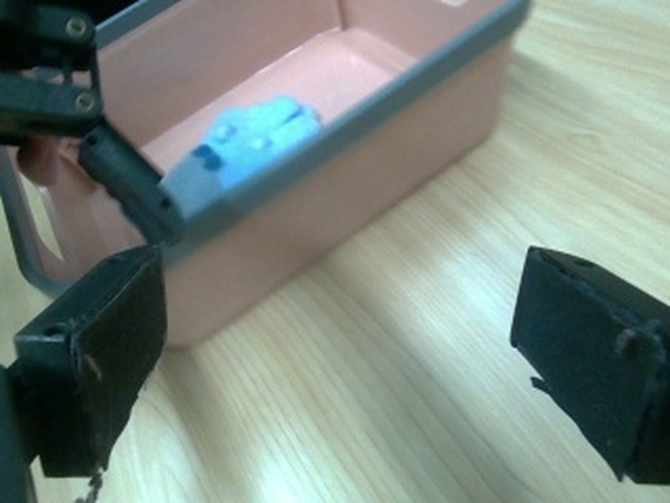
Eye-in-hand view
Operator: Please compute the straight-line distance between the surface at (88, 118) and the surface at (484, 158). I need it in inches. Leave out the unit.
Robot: 8.5
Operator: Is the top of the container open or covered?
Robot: Open
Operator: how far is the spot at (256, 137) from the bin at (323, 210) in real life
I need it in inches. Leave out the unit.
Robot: 3.6
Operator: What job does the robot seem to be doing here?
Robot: It seems to be putting something into a container or taking something out of it.
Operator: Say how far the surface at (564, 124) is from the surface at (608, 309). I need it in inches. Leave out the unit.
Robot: 9.2
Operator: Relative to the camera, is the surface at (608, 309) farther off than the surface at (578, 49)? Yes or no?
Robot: no
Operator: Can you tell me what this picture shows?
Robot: A wrist-camera view shows black gripper jaws over a light wooden surface, with a pink, grey-rimmed bin holding a light blue item and another black robotic part reaching over it.
